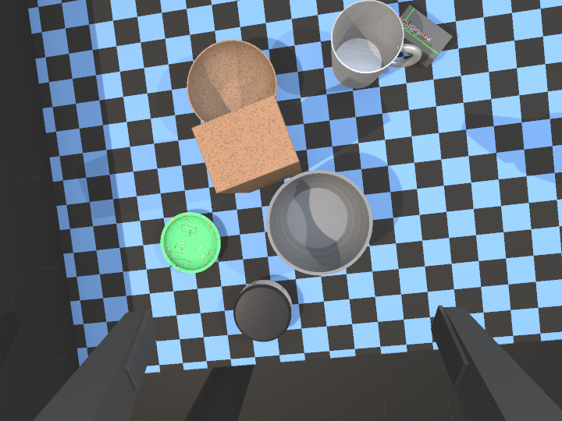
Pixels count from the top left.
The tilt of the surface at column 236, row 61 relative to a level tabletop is 55°.
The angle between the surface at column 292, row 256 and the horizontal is 84°.
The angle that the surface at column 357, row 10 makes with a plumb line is 4°.
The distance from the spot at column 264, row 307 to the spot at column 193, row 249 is 0.14 m.
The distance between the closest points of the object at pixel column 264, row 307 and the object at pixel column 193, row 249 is 0.06 m.
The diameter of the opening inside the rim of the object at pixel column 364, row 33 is 0.08 m.
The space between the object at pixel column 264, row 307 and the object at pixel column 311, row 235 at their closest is 0.05 m.
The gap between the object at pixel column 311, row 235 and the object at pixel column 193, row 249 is 0.09 m.
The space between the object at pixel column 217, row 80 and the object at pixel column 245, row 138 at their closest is 0.01 m.
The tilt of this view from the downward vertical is 5°.
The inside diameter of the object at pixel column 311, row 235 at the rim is 0.12 m.
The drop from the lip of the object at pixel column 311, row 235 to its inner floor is 0.09 m.
